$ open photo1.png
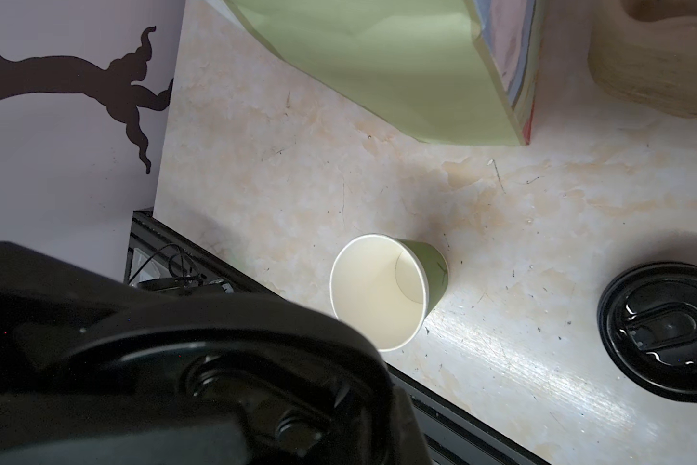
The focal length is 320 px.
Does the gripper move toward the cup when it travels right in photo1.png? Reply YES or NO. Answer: YES
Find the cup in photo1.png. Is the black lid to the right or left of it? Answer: right
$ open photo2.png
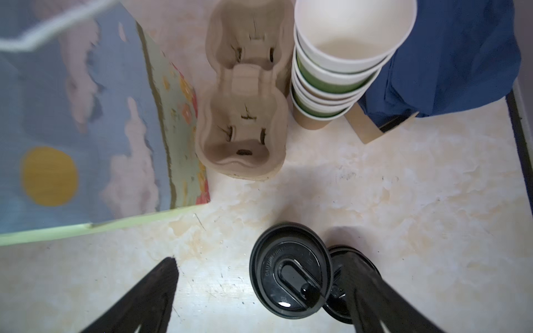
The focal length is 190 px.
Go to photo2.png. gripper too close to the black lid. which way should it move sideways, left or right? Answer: left
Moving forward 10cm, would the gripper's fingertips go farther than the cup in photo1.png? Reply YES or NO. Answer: NO
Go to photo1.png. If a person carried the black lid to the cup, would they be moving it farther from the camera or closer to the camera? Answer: farther
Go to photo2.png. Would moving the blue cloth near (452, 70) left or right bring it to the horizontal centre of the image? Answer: left
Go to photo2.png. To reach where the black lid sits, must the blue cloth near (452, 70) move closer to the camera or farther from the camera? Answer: closer
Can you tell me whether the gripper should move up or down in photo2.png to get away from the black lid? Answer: up
